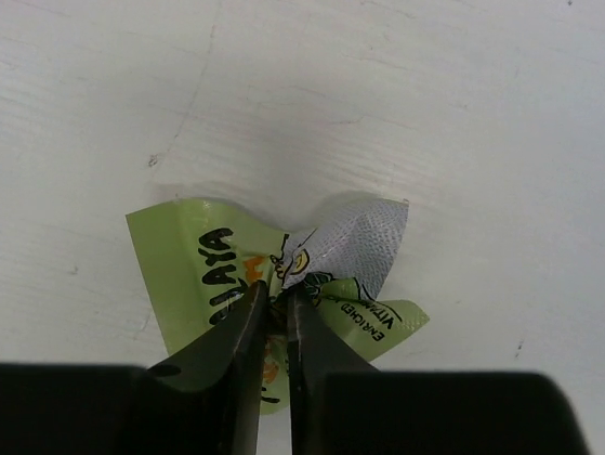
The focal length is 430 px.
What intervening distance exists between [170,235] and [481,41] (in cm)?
12.4

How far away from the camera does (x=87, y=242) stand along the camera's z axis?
5.97 inches

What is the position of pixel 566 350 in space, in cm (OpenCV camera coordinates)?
(10.3, 4.8, 16.2)

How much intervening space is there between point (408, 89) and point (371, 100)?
13 mm

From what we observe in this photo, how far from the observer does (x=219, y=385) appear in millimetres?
68

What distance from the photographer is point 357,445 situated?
0.114 feet

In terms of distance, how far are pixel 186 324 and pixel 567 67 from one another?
161 millimetres

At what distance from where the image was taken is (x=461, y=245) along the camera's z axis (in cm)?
15.6

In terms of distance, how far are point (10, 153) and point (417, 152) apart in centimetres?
14.3

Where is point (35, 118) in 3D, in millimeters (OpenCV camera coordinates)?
(-92, -37, 145)

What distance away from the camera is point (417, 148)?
0.150 meters

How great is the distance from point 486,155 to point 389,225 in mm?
48

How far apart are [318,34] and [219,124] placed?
45 millimetres

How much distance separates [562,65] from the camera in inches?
5.83

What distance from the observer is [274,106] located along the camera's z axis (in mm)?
147

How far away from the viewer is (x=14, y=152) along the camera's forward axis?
14.7 centimetres

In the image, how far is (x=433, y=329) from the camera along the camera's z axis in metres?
0.160

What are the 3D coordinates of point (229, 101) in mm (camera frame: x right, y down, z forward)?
(-25, -43, 146)
